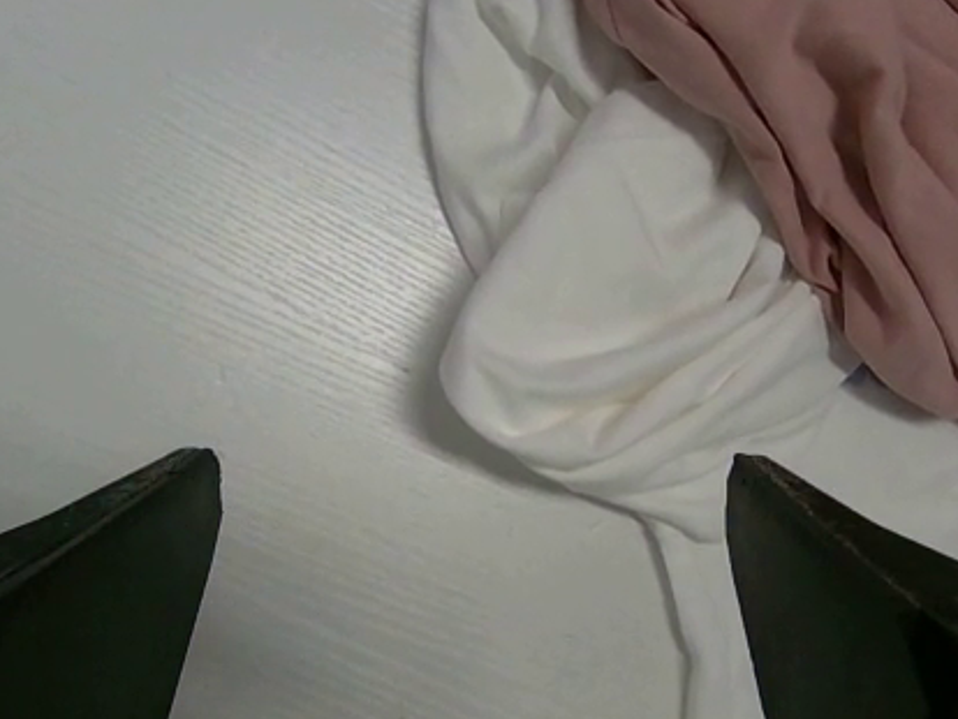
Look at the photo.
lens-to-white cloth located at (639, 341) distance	13 inches
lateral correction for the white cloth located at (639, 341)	right
